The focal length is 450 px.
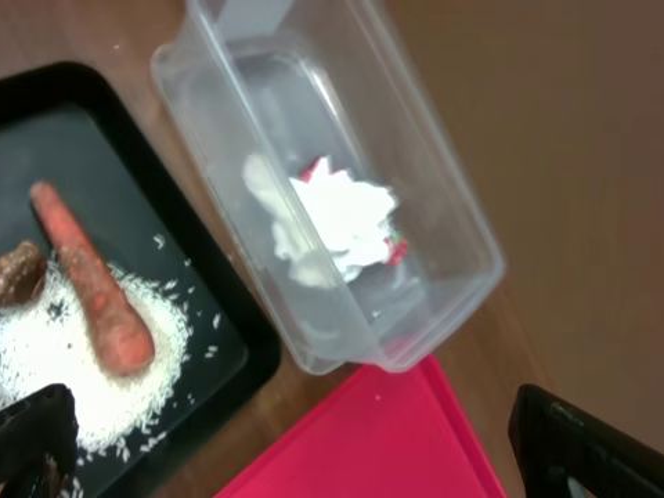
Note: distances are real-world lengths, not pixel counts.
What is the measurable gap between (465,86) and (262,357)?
0.391 meters

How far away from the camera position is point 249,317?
13.72 inches

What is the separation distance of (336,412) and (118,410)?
0.189 m

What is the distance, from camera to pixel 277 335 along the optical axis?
340mm

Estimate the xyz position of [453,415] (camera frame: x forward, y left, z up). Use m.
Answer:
(0.479, -0.125, -0.174)

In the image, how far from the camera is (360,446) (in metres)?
0.410

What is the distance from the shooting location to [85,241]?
29.2 cm

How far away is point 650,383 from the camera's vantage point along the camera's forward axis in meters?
0.522

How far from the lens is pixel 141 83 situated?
36.8 centimetres

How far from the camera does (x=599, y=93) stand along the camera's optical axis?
1.472ft

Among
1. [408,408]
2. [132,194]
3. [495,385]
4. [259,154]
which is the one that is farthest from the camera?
[495,385]

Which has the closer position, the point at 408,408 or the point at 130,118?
the point at 130,118

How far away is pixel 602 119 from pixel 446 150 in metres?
0.165

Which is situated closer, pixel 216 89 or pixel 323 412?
pixel 216 89

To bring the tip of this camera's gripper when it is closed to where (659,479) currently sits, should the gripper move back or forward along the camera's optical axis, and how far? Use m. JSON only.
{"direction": "back", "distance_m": 0.032}

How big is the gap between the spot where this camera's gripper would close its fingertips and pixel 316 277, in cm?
23.5

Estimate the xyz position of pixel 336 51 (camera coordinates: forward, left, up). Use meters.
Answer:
(0.447, -0.004, 0.196)

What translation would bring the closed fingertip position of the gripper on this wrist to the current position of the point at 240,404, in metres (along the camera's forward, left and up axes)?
(0.239, 0.061, -0.084)

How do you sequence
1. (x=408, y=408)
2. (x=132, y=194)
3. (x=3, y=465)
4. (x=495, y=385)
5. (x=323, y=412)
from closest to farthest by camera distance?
(x=3, y=465)
(x=132, y=194)
(x=323, y=412)
(x=408, y=408)
(x=495, y=385)

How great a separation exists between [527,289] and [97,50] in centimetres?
53.5

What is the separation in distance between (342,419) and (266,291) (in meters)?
0.138

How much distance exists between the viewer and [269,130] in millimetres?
431

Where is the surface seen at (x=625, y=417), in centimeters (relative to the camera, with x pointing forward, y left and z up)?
(55.7, -34.8, -20.0)

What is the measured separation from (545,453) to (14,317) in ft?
1.012

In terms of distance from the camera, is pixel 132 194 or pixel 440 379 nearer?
pixel 132 194

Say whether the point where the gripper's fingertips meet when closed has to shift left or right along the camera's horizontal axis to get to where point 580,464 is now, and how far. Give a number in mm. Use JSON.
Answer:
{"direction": "right", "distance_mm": 50}

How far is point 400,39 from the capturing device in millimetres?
564
